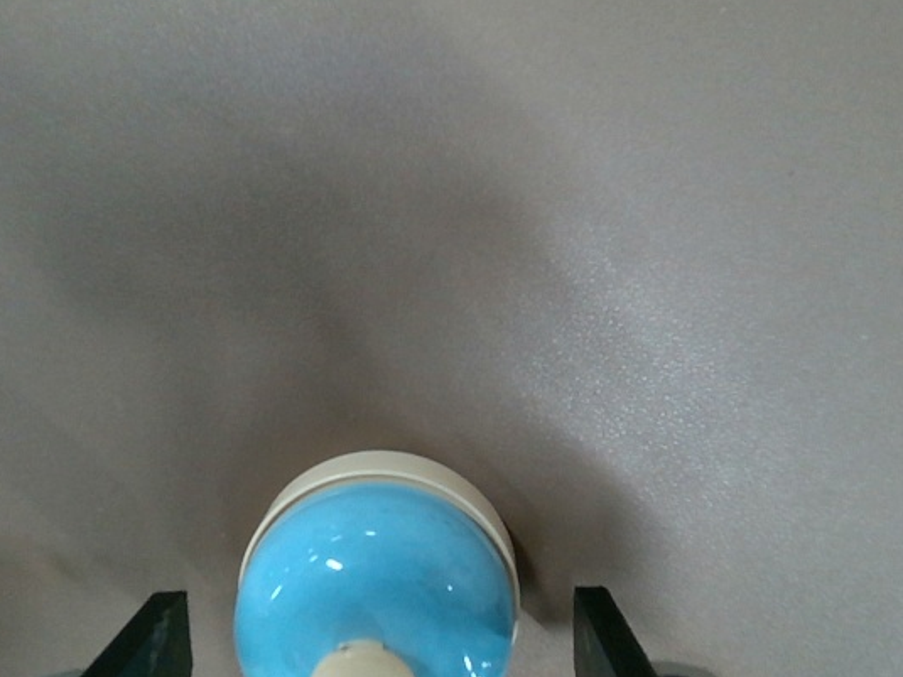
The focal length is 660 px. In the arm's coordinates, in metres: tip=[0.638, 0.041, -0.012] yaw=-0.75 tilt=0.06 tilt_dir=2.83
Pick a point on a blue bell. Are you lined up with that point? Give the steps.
Blue bell: pixel (378, 639)
Where the gripper would land: (381, 600)
Error right in the image ≈ 0.005 m
Error up in the image ≈ 0.017 m (measured in the arm's xy plane; from this camera angle, the point appears below the landing spot)
Image right, in the arm's axes = (cos(yaw), sin(yaw)) = (cos(-0.75), sin(-0.75)) = (0.732, -0.682)
Image up, in the arm's axes = (-sin(yaw), cos(yaw)) = (0.682, 0.732)
Move = error right × image right + error up × image up = 0.005 × (0.732, -0.682) + 0.017 × (0.682, 0.732) = (0.015, 0.009) m
New position = tip + move = (0.638, 0.041) + (0.015, 0.009) = (0.653, 0.050) m
Distance to move = √(0.015² + 0.009²) = 0.017 m
Lined up (within 0.02 m)? 0.017 < 0.02, so yes
